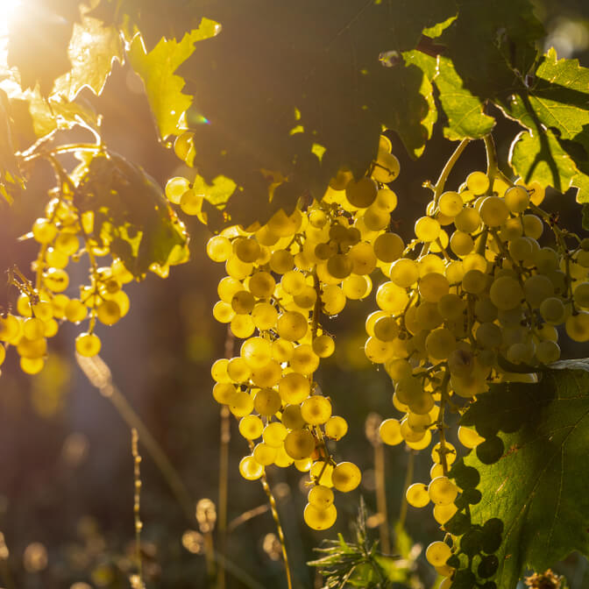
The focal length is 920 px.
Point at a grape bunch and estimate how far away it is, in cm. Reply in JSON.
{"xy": [474, 318], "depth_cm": 44.9}
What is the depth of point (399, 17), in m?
0.417
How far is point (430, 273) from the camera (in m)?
0.449
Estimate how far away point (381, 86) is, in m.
0.422
